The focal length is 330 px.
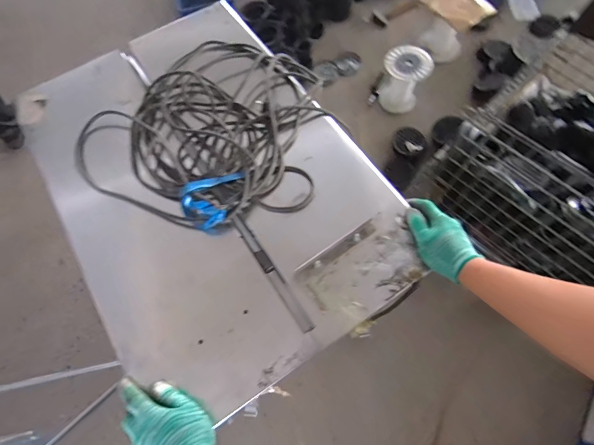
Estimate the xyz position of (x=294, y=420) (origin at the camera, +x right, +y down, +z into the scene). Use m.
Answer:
(-0.010, 0.658, 1.098)

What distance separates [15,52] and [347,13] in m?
1.90

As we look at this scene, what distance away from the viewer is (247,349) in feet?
1.65

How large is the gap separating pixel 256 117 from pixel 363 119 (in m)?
1.01

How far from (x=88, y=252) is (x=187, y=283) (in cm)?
17.7

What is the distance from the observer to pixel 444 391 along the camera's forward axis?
3.706 ft

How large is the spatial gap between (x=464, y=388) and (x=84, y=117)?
133.6 cm

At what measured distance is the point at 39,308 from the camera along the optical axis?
1.27 meters

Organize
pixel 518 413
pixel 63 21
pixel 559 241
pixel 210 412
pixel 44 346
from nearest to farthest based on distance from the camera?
pixel 210 412, pixel 559 241, pixel 518 413, pixel 44 346, pixel 63 21

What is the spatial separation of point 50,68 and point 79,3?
0.45 metres

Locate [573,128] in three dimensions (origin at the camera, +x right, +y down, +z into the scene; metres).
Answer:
(0.901, -0.308, 1.080)

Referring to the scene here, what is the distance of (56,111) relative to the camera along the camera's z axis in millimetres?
695

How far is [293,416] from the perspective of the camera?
110.2 cm

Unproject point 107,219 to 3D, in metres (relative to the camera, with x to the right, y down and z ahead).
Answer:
(-0.332, -0.004, 0.580)

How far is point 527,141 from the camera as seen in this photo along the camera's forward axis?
0.75 meters

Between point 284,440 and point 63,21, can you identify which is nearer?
point 284,440

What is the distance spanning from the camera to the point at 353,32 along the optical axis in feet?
5.65

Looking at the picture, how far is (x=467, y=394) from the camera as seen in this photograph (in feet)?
3.64

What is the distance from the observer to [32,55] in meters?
1.97

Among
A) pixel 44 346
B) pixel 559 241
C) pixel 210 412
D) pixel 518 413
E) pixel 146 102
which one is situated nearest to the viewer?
pixel 210 412

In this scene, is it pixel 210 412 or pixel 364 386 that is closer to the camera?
pixel 210 412

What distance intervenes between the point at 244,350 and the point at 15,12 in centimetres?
249.0

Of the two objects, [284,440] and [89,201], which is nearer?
[89,201]
